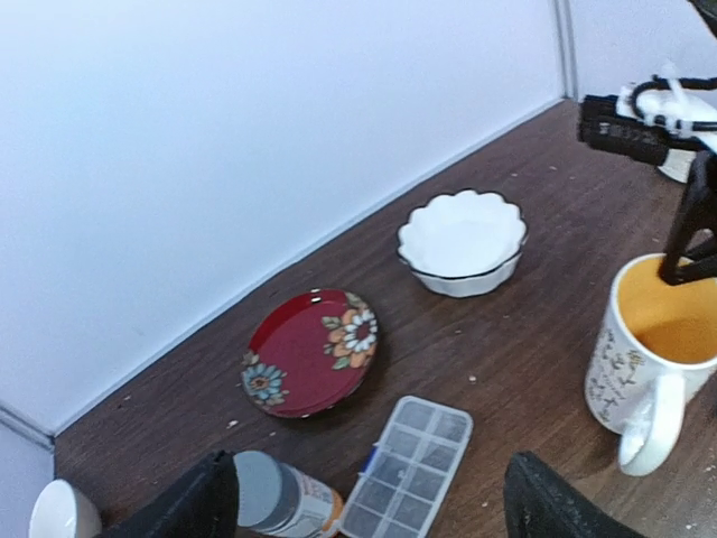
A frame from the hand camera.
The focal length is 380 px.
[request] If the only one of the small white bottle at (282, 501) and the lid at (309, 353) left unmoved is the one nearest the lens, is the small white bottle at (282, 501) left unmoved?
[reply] yes
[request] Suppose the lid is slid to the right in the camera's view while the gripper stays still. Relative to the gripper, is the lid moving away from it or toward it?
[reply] toward it
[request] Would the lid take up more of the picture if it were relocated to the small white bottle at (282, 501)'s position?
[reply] yes
